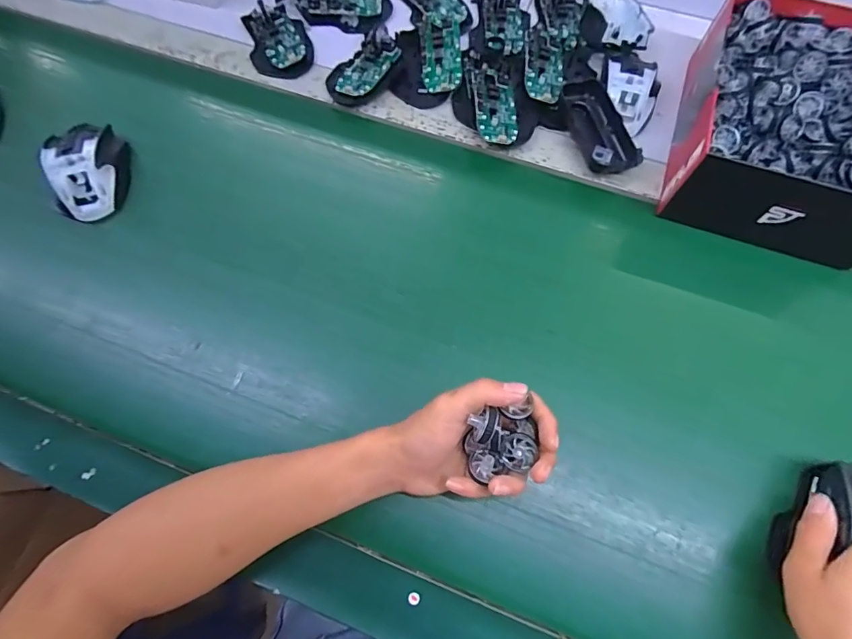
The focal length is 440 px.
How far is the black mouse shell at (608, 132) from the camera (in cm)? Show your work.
Edge pixels: (567, 81), (622, 172)
Physical span ≈ 11.6 cm
Apparent span = √((622 − 567)² + (172 − 81)²) = 106 px
Distance from the camera = focal length × physical span ÷ apparent span = 440 × 11.6 ÷ 106 = 48.2 cm
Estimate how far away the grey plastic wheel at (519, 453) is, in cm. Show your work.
Edge pixels: (519, 433), (519, 474)
Physical span ≈ 2.9 cm
Apparent span = 474 − 433 = 41 px
Distance from the camera = focal length × physical span ÷ apparent span = 440 × 2.9 ÷ 41 = 31.1 cm
